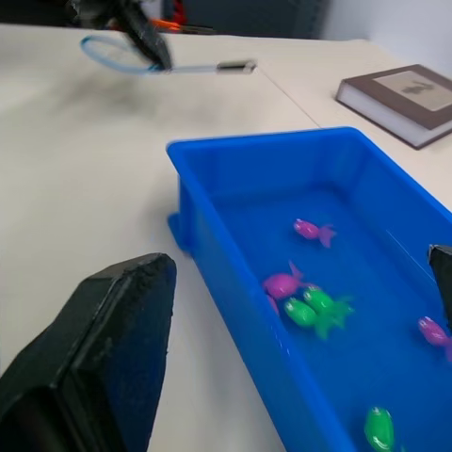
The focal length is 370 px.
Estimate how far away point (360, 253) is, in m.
0.33
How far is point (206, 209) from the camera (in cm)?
23.0
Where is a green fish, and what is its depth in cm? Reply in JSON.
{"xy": [379, 424], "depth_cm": 20.8}
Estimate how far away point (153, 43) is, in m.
0.36
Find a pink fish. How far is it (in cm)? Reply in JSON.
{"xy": [307, 230], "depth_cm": 31.7}
